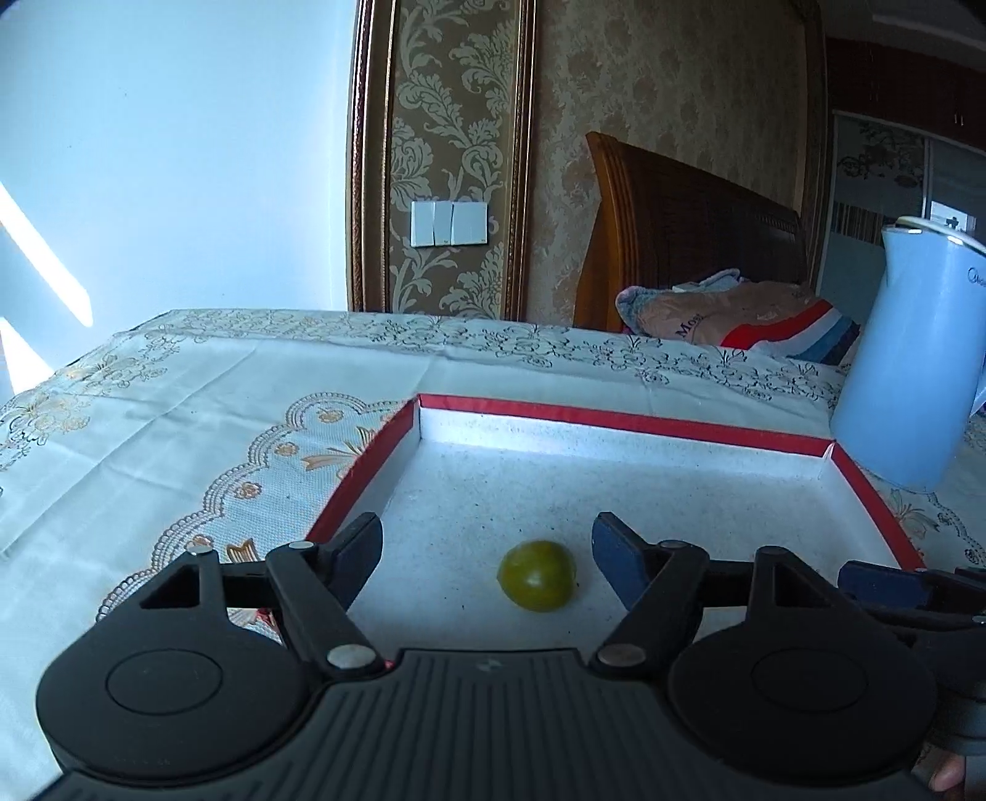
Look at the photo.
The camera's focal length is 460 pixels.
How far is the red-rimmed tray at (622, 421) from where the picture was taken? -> About 29.7 cm.
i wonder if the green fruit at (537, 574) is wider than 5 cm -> No.
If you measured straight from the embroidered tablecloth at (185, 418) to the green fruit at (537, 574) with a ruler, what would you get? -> It comes to 31.0 cm.
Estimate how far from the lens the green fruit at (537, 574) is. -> Approximately 18.5 cm.
